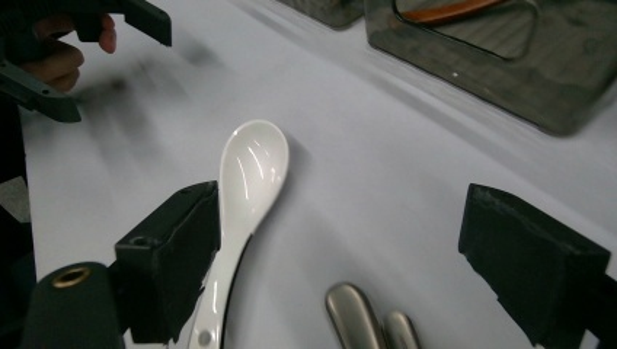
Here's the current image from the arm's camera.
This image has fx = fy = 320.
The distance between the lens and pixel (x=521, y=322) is 0.072 meters.
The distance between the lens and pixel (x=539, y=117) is 0.158 meters.
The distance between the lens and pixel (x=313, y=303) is 0.141 meters.
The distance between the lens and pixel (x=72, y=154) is 0.252 meters.
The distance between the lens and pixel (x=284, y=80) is 0.239 meters.
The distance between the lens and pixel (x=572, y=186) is 0.143 meters.
